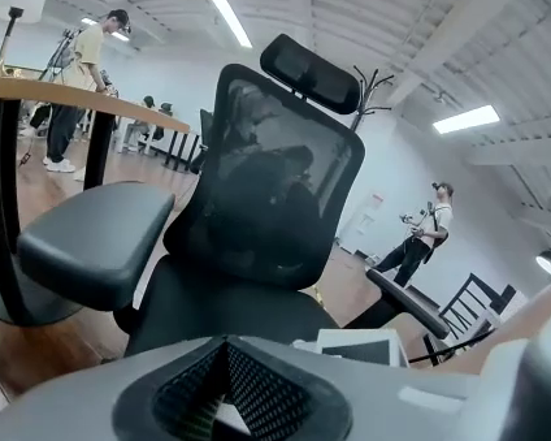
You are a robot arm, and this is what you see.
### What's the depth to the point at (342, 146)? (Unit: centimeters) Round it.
About 64 centimeters.

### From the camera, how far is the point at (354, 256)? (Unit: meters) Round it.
About 3.63 meters.

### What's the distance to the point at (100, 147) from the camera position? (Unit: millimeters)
About 497 millimeters.

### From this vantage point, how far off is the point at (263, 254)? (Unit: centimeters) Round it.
About 54 centimeters.

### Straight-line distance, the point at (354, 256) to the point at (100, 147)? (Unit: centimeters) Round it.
About 386 centimeters.

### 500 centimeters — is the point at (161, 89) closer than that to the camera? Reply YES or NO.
YES.

